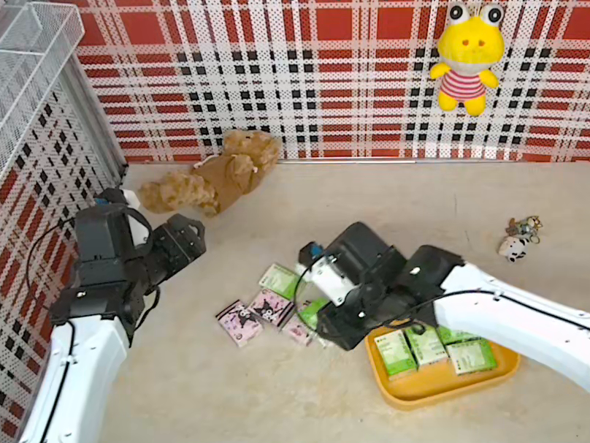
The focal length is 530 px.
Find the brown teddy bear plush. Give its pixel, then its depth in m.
(210, 184), 1.074 m
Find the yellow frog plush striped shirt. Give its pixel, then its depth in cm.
(472, 42), 92.5 cm
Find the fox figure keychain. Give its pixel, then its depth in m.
(530, 226), 1.103 m
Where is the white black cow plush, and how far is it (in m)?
(512, 248), 1.061 m
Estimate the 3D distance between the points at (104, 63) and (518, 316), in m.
0.94
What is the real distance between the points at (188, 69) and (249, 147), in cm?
19.8
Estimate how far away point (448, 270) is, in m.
0.59
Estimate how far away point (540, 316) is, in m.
0.52
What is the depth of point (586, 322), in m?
0.50
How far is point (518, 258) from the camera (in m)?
1.06
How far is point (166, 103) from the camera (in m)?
1.16
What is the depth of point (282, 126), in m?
1.23
